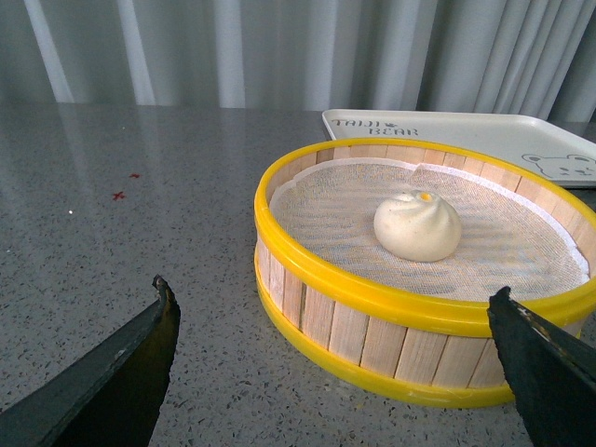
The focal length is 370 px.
deeper of the spot at pixel (18, 74) and the spot at pixel (357, 418): spot at pixel (18, 74)
the spot at pixel (98, 234) to the spot at pixel (23, 71) dist (centimetres): 52.6
real distance the spot at pixel (18, 74) to the spot at pixel (357, 418) (centimetres): 77.8
3D dist the spot at pixel (276, 265) to the spot at pixel (310, 83) (centimetres): 53.8
the spot at pixel (276, 265)/the spot at pixel (23, 71) farther from lens: spot at pixel (23, 71)
shallower of the spot at pixel (98, 234) and the spot at pixel (539, 80): spot at pixel (98, 234)
the spot at pixel (310, 83) depth estimate (centimetres): 66.6
